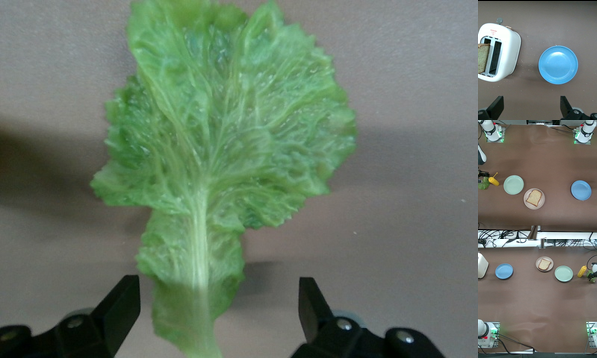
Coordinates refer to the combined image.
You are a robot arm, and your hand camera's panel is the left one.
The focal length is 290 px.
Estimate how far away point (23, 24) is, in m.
0.130
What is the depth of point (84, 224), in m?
0.157
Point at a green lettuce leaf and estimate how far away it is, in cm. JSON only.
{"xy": [225, 149], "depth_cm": 12.9}
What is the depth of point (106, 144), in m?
0.142
